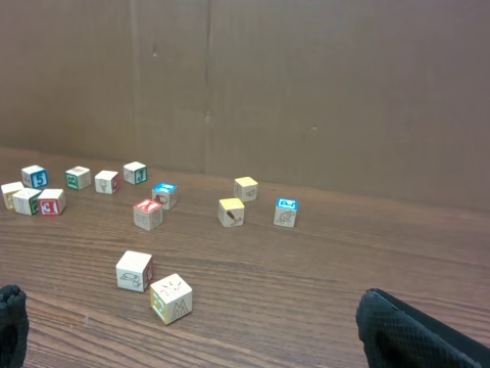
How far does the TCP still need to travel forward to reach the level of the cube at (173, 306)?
about 6.4 inches

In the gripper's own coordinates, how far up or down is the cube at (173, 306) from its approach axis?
down: 6.5 inches

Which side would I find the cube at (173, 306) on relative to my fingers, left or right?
left

